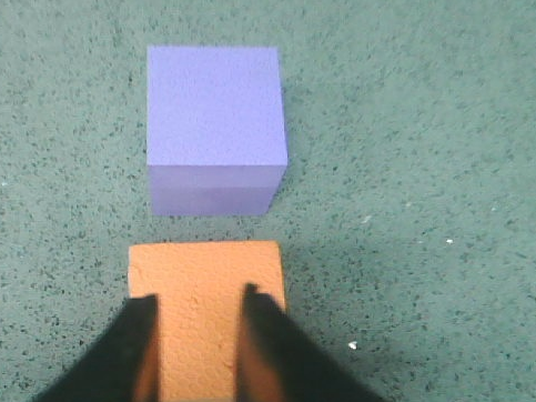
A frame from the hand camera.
- how wide would u say the purple cube at (218, 157) is
- 6.0 cm
- I'd like to know the distance between the purple cube at (218, 157) and the orange cube at (199, 279).
- 5.4 cm
